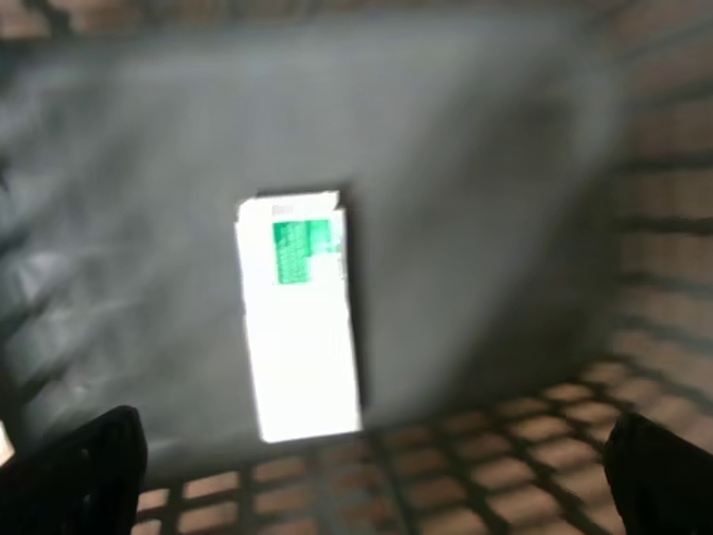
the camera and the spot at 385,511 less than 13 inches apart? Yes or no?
yes

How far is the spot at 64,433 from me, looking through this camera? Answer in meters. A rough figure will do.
about 0.26 meters

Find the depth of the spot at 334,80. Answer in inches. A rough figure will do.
about 10 inches

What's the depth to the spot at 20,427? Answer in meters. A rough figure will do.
about 0.25 meters

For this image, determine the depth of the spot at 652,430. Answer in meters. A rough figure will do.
about 0.08 meters

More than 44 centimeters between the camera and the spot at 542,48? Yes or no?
no

